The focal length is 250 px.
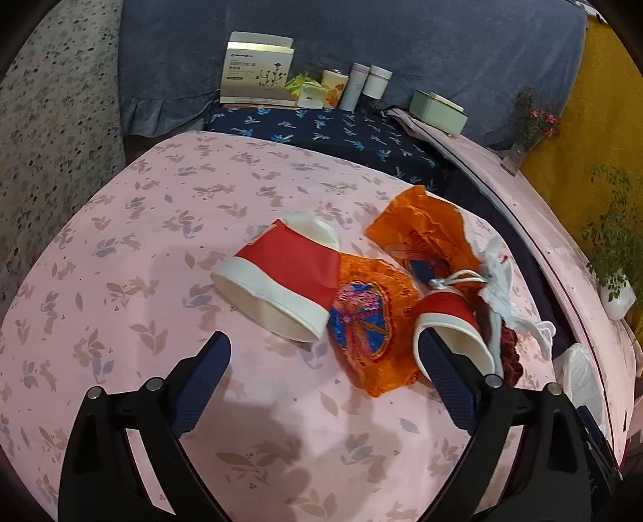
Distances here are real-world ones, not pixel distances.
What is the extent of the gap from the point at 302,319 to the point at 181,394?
0.093m

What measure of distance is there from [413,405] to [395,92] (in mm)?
987

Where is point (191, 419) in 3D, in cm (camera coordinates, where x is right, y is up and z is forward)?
(-4.6, -5.6, 6.4)

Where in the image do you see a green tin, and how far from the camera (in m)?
[438, 113], 0.677 m

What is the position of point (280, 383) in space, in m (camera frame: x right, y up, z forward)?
(-0.028, -0.083, 0.150)

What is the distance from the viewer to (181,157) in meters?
0.298

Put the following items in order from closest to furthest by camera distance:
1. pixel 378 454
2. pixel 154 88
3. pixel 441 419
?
pixel 378 454 → pixel 441 419 → pixel 154 88

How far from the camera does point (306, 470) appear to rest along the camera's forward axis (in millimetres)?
114

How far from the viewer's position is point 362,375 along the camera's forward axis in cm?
15.0

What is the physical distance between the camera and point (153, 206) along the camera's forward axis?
0.224 metres

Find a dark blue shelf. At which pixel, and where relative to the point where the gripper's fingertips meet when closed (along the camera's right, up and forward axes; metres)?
[322,129], offset (0.000, 0.363, 0.425)

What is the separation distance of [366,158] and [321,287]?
0.483 metres

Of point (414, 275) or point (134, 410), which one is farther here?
point (414, 275)

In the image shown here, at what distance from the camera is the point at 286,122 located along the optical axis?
20.86 inches

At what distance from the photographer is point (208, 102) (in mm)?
602

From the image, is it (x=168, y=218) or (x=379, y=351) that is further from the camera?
(x=168, y=218)

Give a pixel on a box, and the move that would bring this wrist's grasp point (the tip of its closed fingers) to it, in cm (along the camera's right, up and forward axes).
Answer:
(257,72), offset (-19.7, 60.8, 44.5)

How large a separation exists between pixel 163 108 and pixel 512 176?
4.450 ft

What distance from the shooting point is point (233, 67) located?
20.92 inches

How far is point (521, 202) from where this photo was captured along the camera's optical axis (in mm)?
555

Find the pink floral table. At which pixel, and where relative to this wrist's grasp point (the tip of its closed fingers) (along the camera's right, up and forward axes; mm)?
(121, 289), offset (-168, 10, 25)
